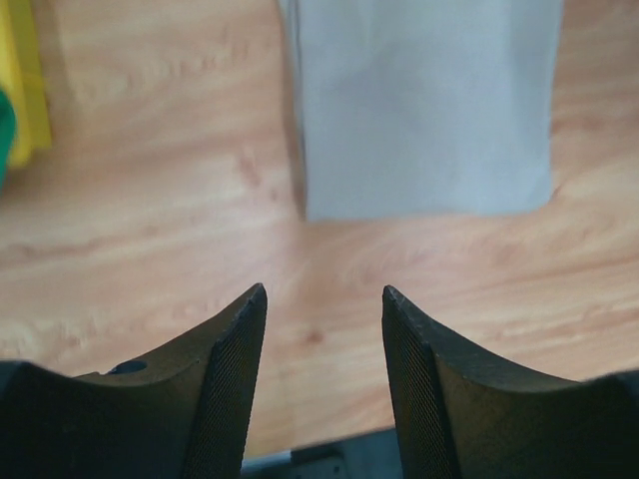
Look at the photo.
Question: Identify whether the yellow tray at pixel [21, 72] is left or right of the gripper in the image. Use a full sentence.
Answer: From the hand's current position, the yellow tray is to the left.

Question: From the tips of the fingers, how far forward along the approach axis is the yellow tray? Use a full sentence.
Answer: The yellow tray lies ahead of the gripper tips, along the gripper axis, by 7.8 in.

